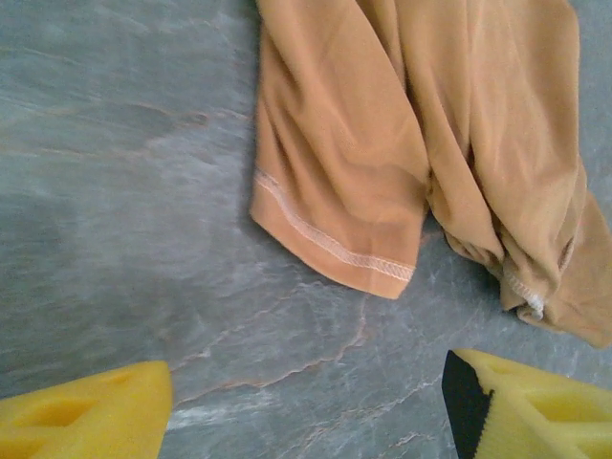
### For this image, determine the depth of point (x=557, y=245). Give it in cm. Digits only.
23.0

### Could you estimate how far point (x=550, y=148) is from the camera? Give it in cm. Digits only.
20.8

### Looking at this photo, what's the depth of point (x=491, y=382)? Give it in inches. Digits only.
2.8

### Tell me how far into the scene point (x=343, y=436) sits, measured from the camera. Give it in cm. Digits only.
18.0

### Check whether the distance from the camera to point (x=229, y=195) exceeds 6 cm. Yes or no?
yes

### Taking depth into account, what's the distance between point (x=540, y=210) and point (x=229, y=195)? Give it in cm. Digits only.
16.1

